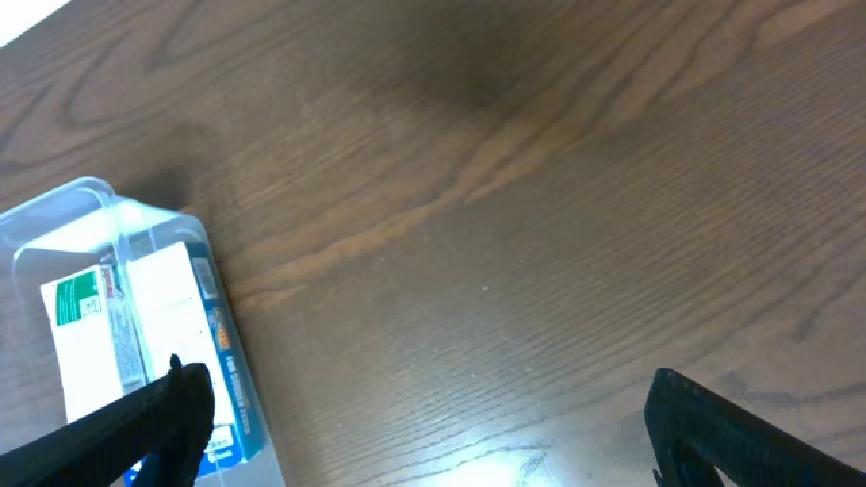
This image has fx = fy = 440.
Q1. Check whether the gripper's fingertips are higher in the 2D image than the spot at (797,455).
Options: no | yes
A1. yes

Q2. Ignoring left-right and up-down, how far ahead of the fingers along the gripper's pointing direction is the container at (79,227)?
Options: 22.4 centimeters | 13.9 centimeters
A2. 22.4 centimeters

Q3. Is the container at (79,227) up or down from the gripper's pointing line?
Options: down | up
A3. down

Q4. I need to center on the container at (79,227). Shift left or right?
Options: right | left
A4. left

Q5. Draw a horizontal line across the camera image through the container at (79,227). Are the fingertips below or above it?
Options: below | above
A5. below

